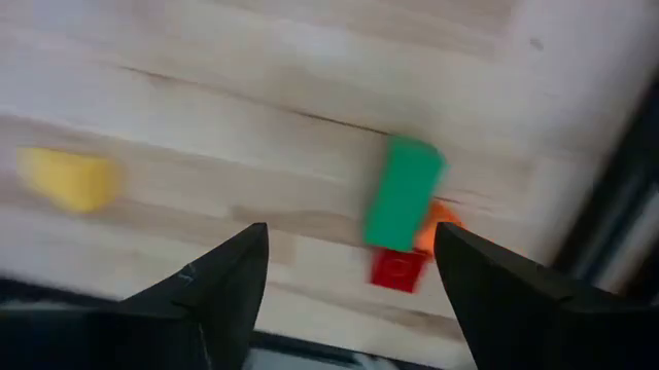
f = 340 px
Prompt: For a person standing opposite the camera and facing it, which side of the yellow block near (67, 177) is the green block near (404, 193) on from their point of view, right or left?
Response: Left

Prompt: A gripper sweeps horizontally across the image from the left edge to the right edge. Which does it pass first, the yellow block near (67, 177) or the green block near (404, 193)?
Response: The yellow block

